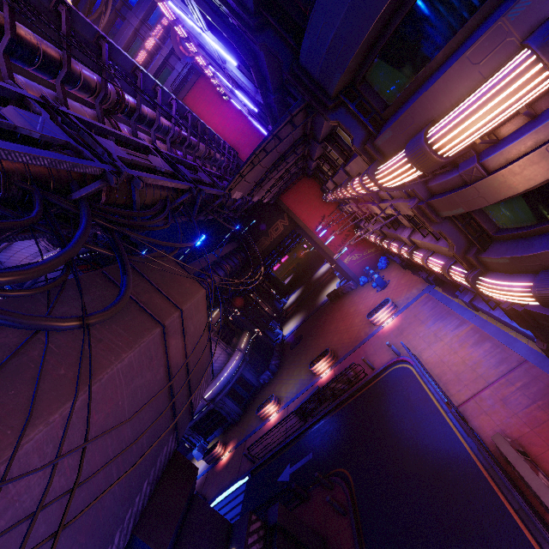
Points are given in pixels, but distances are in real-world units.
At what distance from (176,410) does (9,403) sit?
6.13 metres

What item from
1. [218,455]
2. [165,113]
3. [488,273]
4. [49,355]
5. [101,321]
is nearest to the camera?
[101,321]

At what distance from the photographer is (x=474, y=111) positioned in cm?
502

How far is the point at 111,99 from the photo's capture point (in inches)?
376

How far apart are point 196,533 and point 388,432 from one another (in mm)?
9094

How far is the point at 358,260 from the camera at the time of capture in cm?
2900

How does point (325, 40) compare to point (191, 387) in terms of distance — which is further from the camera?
point (191, 387)

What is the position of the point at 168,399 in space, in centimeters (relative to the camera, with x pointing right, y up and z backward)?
(-370, -436, -959)

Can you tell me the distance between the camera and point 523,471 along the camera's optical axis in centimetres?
754

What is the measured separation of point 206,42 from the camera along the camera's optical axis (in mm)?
13562

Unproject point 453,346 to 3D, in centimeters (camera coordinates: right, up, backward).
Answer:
(895, -359, -1374)

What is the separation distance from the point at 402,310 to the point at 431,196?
13.1 metres

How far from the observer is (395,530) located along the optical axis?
9891 millimetres

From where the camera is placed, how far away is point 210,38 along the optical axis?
1130 cm

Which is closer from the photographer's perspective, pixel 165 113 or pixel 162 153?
pixel 162 153

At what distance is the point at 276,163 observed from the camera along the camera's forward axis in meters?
14.2

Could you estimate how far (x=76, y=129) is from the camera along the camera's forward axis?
687 cm

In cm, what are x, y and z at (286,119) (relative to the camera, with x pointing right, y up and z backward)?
(39, 516, -915)

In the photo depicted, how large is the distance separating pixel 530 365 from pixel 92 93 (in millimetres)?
18051

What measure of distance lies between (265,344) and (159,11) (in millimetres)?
41858

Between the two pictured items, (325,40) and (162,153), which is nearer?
(325,40)

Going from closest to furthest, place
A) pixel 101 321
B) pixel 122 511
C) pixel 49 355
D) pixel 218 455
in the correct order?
pixel 101 321 → pixel 49 355 → pixel 122 511 → pixel 218 455

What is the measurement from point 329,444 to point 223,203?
15.6 m
